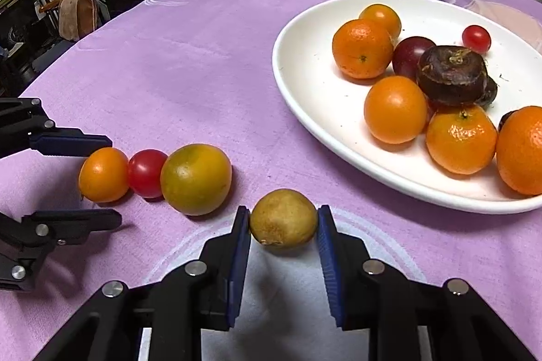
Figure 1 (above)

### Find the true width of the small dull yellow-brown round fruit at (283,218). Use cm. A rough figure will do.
3

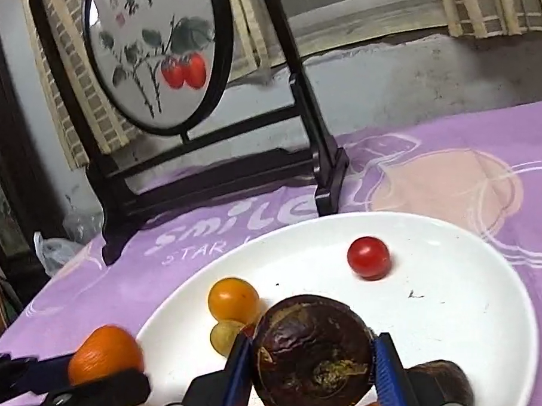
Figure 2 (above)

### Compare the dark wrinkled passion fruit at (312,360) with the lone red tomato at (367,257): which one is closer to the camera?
dark wrinkled passion fruit

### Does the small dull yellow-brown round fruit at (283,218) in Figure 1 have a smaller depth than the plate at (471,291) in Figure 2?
yes

